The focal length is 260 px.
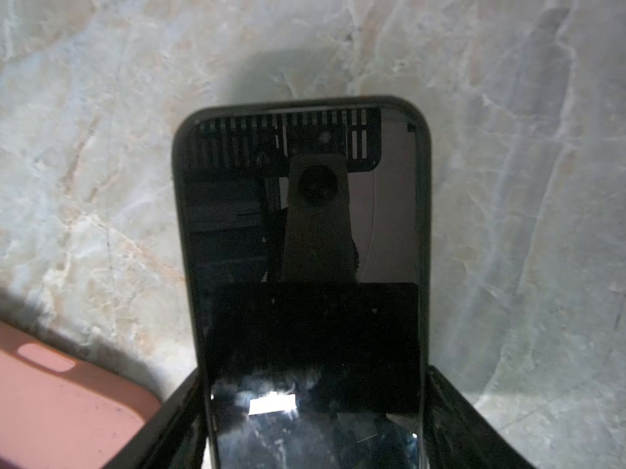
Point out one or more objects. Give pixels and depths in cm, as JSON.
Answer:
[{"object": "empty pink phone case", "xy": [9, 390], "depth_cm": 11.9}]

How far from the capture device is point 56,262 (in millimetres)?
110

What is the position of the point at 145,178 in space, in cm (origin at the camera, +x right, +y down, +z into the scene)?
(-6.4, -2.0, 10.1)

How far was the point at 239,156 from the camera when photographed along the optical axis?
0.244 feet

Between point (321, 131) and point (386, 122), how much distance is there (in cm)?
1.8

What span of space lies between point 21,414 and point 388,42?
0.21 meters

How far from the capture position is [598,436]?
93 millimetres

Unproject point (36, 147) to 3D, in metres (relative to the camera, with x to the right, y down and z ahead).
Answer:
(-0.109, -0.032, 0.104)

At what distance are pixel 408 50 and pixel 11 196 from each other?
162 millimetres

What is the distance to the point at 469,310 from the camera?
93 mm

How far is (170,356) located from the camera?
109mm

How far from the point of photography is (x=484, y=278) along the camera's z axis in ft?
0.30

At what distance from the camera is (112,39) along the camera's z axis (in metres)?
0.10

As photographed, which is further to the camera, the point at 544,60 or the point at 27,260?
the point at 27,260

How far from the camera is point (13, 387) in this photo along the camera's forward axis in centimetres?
11.8

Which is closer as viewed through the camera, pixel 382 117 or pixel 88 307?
pixel 382 117

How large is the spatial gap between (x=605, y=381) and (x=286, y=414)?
0.11m
